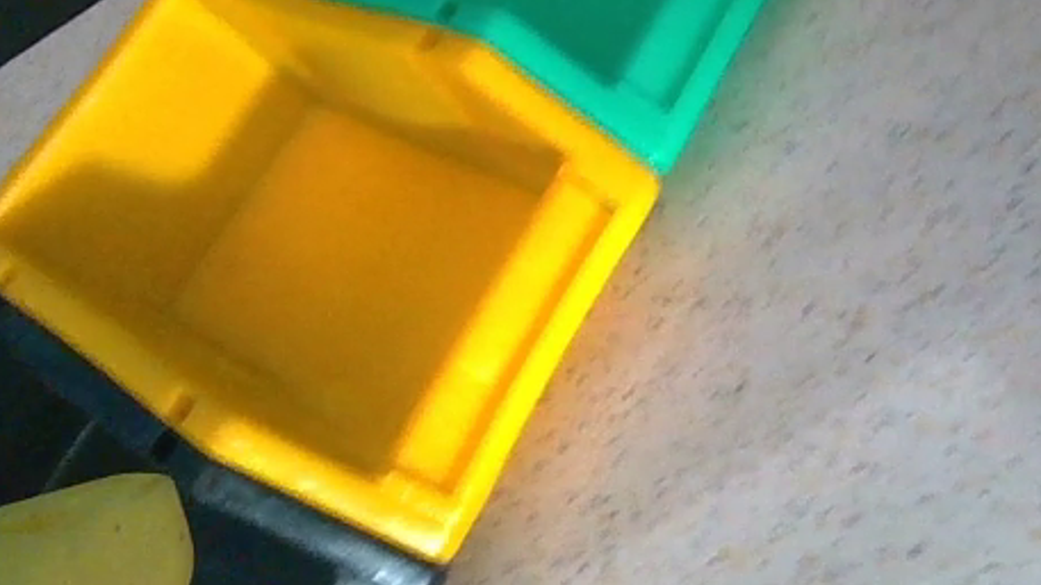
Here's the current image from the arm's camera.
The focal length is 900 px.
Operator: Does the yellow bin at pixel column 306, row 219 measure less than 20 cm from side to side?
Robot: yep
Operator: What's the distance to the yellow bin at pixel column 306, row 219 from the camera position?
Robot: 334 mm
